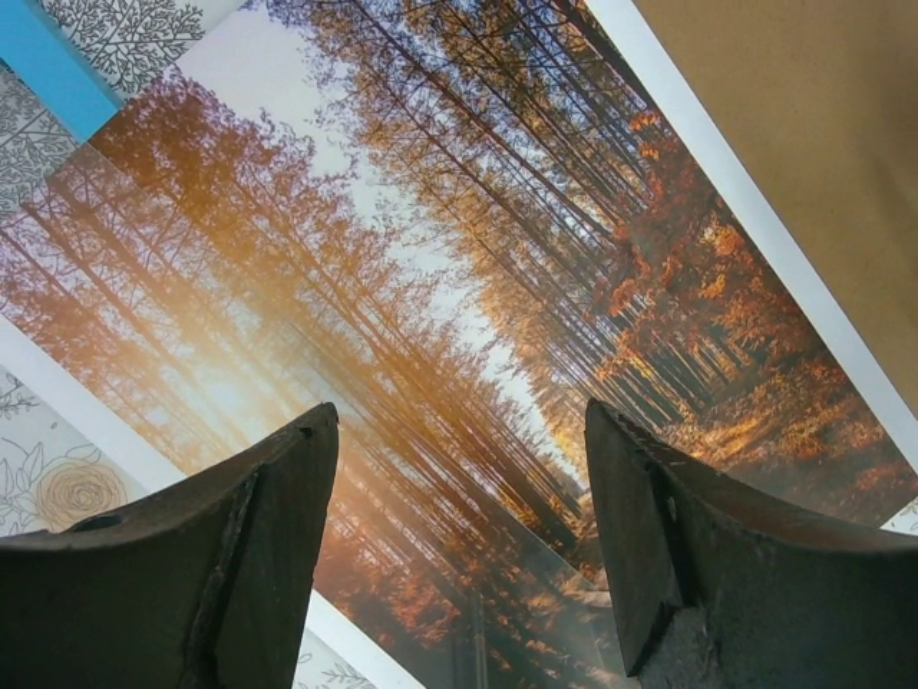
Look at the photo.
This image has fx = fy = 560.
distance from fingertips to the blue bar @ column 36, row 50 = 208 millimetres
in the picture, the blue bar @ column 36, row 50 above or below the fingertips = above
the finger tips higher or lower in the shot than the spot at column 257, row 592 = higher
